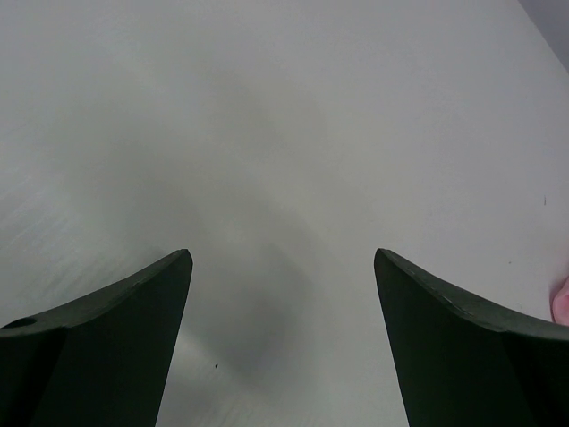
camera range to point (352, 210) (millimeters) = 234
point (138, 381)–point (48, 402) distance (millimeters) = 37
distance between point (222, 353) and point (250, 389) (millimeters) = 24
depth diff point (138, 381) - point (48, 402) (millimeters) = 34
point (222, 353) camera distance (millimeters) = 168
